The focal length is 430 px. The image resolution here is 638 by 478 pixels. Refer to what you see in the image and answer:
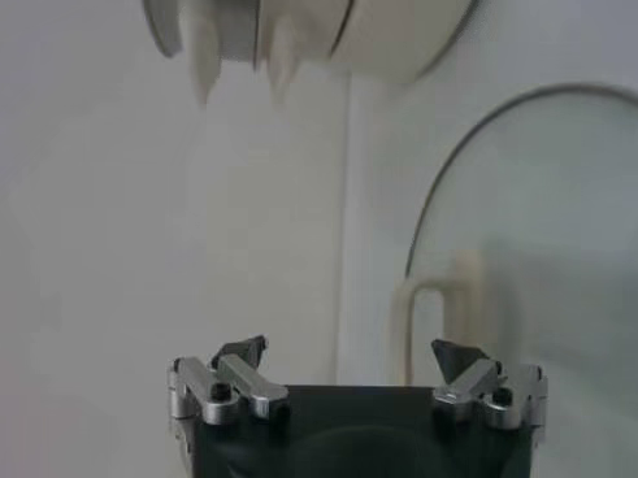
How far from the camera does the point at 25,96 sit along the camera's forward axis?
565 millimetres

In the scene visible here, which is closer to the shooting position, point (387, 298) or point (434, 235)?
point (434, 235)

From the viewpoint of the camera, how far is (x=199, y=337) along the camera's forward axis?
60.7 centimetres

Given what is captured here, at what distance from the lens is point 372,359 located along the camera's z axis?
506 mm

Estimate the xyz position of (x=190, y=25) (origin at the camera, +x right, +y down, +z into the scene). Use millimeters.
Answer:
(-78, -130, 265)

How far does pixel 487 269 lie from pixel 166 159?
46.4cm

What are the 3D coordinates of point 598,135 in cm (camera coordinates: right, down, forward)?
(14.2, -5.2, 21.3)

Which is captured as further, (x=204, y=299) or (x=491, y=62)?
(x=204, y=299)

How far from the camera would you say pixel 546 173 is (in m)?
0.25

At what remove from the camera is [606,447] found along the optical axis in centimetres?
19.8

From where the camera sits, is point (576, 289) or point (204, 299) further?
point (204, 299)

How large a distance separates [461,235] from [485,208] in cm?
3.5

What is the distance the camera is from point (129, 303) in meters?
0.59

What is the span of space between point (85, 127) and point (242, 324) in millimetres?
339

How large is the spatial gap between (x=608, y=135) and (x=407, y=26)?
142 mm

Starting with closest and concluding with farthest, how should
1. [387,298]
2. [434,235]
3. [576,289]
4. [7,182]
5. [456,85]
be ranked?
[576,289]
[456,85]
[434,235]
[387,298]
[7,182]

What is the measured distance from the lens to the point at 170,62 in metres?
0.60

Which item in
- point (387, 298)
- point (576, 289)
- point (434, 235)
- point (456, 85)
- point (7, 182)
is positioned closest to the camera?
point (576, 289)

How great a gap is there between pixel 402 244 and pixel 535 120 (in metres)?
0.20

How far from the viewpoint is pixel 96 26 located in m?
0.58

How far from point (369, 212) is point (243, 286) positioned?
0.22 meters

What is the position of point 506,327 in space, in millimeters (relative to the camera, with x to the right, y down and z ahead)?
(122, 58, 274)

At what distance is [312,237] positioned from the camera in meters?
0.64
